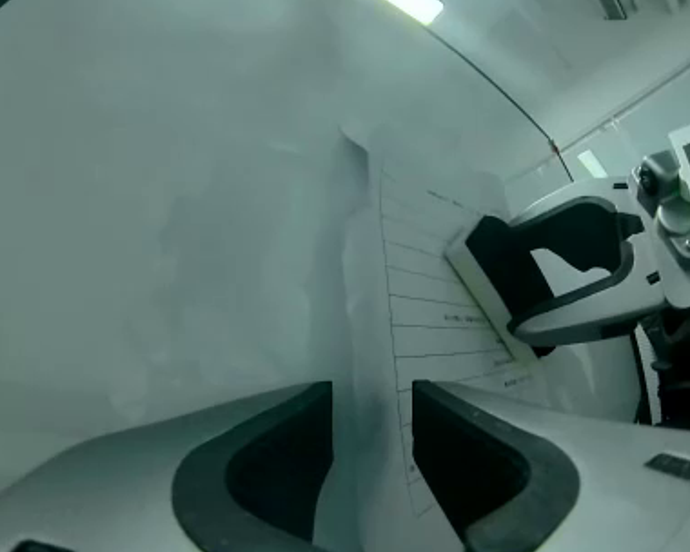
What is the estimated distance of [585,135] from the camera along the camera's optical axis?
4.177 ft

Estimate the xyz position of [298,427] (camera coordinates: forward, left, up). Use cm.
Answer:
(8.5, 1.6, -5.0)

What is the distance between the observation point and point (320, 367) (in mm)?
124

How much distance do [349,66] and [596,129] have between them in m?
2.004

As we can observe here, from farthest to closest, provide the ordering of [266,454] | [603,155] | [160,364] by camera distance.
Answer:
1. [603,155]
2. [160,364]
3. [266,454]

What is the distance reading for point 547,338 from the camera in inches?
5.83

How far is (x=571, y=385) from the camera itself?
0.238m

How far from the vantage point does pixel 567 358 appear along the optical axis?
0.820 feet

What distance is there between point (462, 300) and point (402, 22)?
501 mm

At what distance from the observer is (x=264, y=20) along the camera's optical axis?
7.36 inches

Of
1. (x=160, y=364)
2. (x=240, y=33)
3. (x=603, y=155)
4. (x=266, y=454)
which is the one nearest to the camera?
(x=266, y=454)

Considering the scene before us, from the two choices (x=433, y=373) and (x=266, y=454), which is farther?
(x=433, y=373)

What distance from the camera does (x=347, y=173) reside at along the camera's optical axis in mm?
172

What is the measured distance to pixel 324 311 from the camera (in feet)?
0.441

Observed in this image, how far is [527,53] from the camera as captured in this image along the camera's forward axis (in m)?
1.151

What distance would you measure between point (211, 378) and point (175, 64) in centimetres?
18.3

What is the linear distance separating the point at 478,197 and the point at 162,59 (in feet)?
0.928

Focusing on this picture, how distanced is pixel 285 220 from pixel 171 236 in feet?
0.181

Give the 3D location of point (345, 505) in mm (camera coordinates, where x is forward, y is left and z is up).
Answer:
(106, 2, -103)

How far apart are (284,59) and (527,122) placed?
0.723 metres

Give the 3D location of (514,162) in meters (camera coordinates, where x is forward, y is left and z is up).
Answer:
(0.380, -0.278, 0.186)

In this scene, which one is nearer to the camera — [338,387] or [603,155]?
[338,387]
